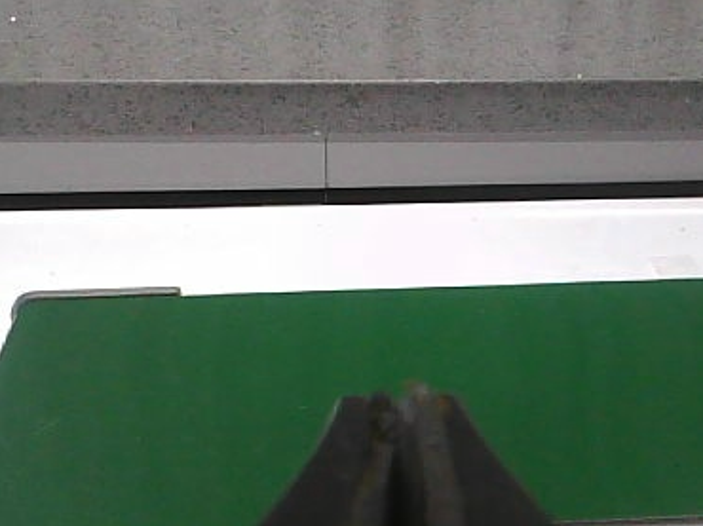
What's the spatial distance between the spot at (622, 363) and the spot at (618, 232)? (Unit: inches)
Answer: 9.2 inches
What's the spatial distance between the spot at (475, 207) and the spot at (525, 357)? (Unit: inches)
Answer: 10.0 inches
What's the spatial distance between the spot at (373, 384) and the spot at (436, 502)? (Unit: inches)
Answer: 12.8 inches
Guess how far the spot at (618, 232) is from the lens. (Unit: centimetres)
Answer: 63.5 centimetres
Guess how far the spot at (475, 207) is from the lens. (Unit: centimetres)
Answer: 66.4 centimetres
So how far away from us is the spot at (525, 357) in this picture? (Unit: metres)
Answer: 0.425 metres
